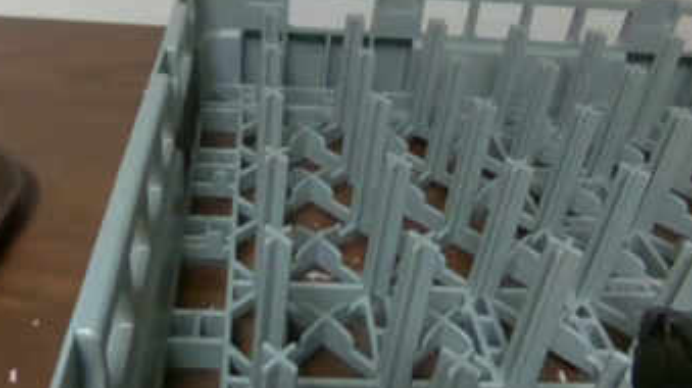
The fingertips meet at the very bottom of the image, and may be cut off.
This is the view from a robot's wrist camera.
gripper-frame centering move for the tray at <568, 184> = 15 centimetres to the right, 11 centimetres down.
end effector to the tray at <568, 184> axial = 24 centimetres.
